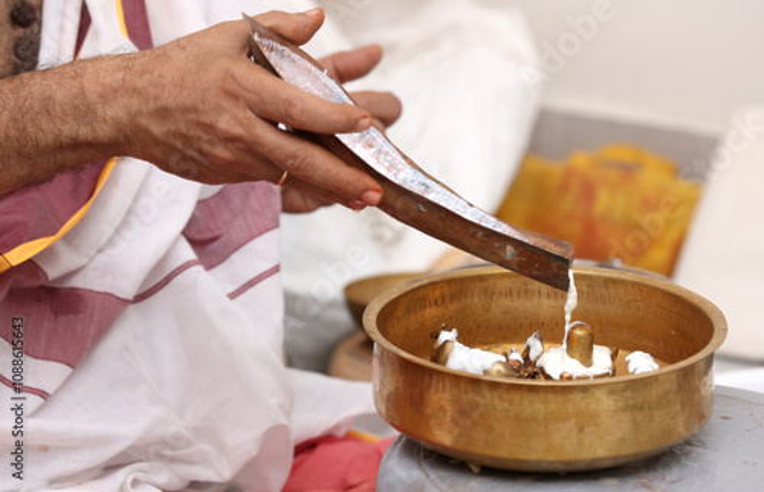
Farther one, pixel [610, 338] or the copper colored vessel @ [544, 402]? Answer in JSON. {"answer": "pixel [610, 338]"}
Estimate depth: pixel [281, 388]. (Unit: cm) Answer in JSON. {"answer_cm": 127.6}
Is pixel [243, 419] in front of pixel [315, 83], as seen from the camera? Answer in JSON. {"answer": false}
